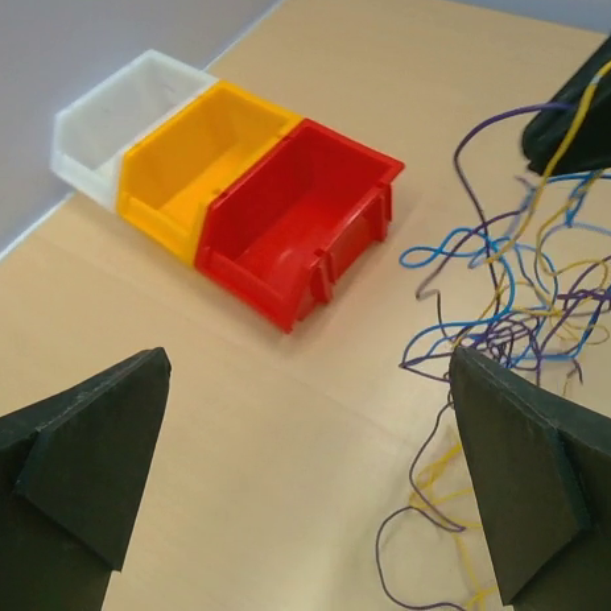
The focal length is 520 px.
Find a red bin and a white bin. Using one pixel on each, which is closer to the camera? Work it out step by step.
Red bin: pixel (293, 222), depth ≈ 54.0 cm
White bin: pixel (135, 99), depth ≈ 60.5 cm
Depths: 54.0 < 60.5
Closer: red bin
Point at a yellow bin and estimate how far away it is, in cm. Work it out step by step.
Position in the image: (194, 156)
Opposite edges: (143, 230), (246, 92)
Span in the image = √((246 − 143)² + (230 − 92)²) = 172 px
Physical span ≈ 18.1 cm
Depth = focal length × physical span / span in the image = 520 × 18.1 / 172 = 54.7 cm
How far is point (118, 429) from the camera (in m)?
0.115
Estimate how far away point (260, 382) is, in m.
0.453
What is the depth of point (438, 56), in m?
0.669
